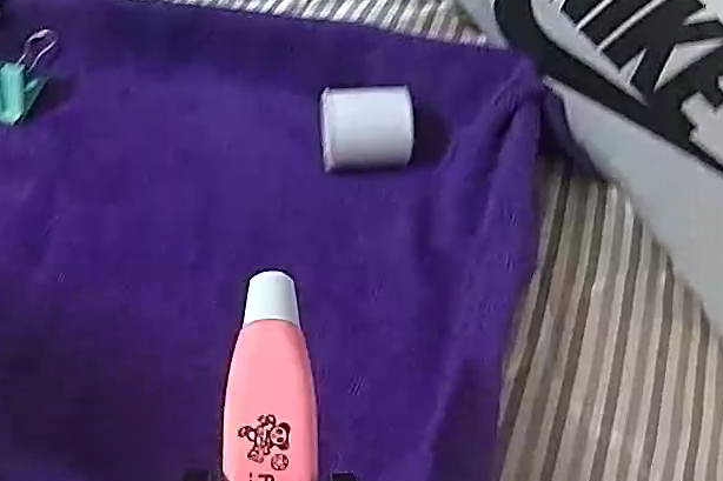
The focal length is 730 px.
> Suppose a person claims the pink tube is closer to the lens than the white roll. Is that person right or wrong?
right
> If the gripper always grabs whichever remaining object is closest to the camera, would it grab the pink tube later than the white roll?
no
